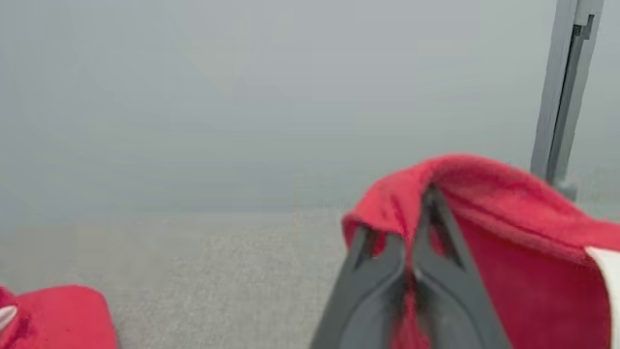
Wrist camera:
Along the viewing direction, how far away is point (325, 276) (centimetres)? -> approx. 34.2 centimeters
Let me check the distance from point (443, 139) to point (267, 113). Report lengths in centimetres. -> approx. 24.8 centimeters
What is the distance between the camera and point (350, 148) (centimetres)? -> approx. 68.5 centimeters
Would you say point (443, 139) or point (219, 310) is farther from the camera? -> point (443, 139)
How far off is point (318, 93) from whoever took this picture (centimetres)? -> approx. 65.4 centimeters
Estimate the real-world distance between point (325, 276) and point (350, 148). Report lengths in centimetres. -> approx. 36.3 centimeters
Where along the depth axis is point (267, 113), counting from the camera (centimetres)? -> approx. 67.2 centimeters
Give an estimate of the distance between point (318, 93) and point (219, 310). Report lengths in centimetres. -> approx. 39.1 centimeters
